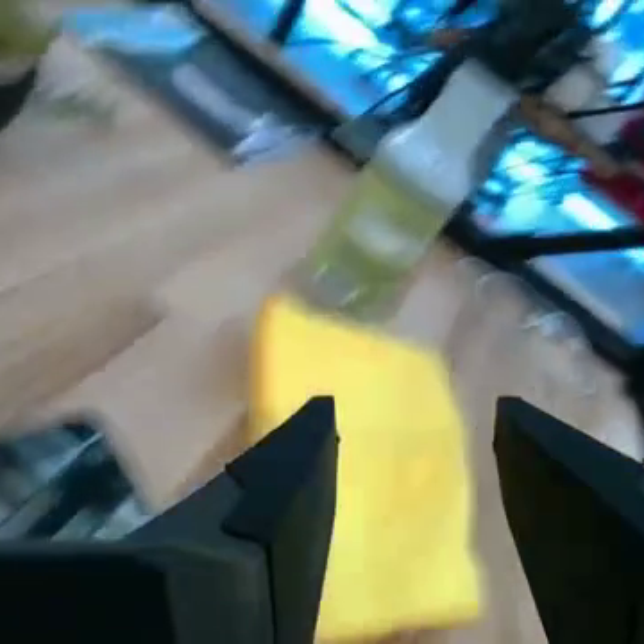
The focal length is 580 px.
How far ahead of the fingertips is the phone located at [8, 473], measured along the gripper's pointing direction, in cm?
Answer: 11.2 cm
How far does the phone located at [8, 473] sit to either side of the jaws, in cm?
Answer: left: 16.4 cm
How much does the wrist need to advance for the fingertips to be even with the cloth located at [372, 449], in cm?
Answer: 20.2 cm
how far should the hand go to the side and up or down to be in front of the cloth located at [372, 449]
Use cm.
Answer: left: 0.8 cm and down: 13.0 cm
